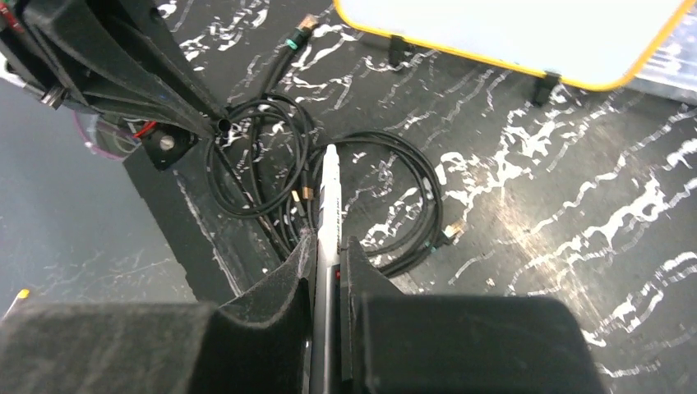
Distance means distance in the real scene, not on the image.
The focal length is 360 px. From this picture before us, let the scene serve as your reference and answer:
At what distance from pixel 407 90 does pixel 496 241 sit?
17.9 centimetres

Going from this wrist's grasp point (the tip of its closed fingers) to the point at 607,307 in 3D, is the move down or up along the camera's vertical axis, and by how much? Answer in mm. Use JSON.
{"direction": "down", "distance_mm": 76}

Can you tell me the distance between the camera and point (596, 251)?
0.314 meters

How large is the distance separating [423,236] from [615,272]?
16.7cm

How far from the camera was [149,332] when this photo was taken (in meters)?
0.032

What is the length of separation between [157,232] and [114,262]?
0.262ft

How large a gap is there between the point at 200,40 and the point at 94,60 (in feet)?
1.095

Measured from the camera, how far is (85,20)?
161 millimetres

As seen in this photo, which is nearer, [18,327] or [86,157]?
[18,327]

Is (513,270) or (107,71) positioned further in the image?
(513,270)

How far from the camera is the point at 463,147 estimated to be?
0.356 meters

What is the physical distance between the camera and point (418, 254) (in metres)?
0.343

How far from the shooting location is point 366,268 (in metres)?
0.103

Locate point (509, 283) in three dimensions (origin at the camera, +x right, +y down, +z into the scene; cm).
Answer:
(15.0, 7.8, 33.1)

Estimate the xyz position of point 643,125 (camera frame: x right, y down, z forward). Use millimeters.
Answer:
(261, -67, 313)

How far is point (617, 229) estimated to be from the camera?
12.24 inches

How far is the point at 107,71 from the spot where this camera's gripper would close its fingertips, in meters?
0.149

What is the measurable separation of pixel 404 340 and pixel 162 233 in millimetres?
486

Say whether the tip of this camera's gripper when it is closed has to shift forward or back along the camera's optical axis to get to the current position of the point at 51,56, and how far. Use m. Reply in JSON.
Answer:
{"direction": "forward", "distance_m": 0.025}

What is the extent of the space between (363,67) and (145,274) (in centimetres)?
37.2

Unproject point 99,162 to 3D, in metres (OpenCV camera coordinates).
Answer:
(-0.352, -0.054, 0.496)

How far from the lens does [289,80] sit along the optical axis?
42.1cm

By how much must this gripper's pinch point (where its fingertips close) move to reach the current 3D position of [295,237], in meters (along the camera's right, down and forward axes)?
(-0.051, 0.023, 0.245)

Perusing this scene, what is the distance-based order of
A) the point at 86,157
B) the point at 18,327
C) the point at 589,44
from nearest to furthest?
the point at 18,327 → the point at 589,44 → the point at 86,157

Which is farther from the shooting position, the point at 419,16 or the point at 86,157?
the point at 86,157

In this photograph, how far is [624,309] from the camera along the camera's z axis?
30.3cm

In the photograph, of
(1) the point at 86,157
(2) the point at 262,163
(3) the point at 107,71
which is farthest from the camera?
(1) the point at 86,157
